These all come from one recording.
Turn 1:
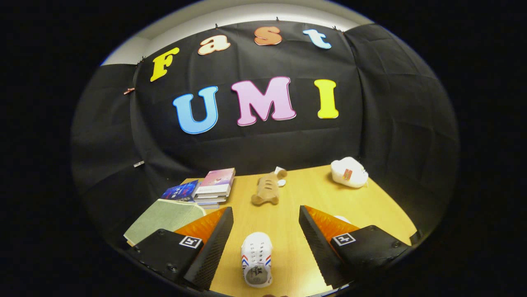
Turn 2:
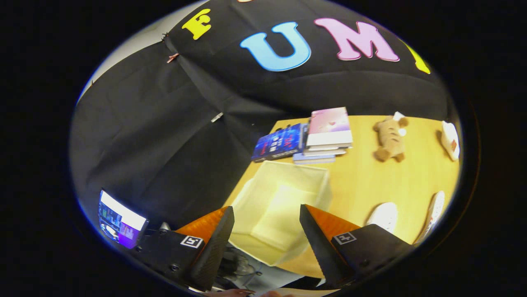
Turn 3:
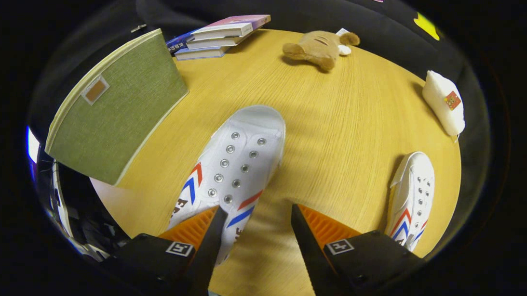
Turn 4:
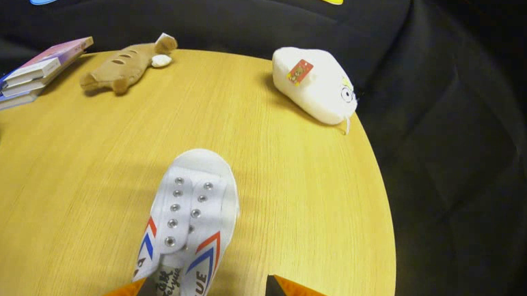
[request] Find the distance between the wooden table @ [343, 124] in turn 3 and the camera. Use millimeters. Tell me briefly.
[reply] Roughly 219 millimeters.
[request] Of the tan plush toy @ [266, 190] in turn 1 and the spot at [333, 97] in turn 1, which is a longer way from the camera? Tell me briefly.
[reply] My answer is the spot at [333, 97] in turn 1.
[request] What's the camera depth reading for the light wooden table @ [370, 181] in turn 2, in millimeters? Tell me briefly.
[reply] Close to 334 millimeters.
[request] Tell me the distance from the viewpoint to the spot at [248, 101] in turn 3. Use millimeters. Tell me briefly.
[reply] Its depth is about 258 millimeters.
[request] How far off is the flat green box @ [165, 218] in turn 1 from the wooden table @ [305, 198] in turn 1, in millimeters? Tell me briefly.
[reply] About 603 millimeters apart.
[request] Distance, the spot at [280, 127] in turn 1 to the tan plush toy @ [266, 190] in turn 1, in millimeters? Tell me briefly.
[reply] Looks like 424 millimeters.
